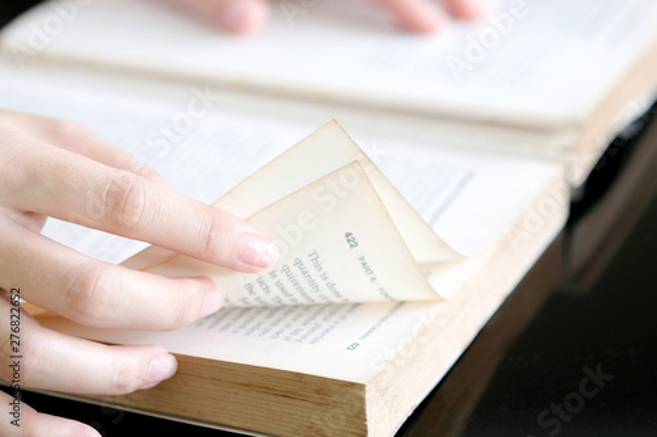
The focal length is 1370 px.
[request] How far does the camera sit from the book page at <321, 249> in cm? Just the number.
[reply] 36.2
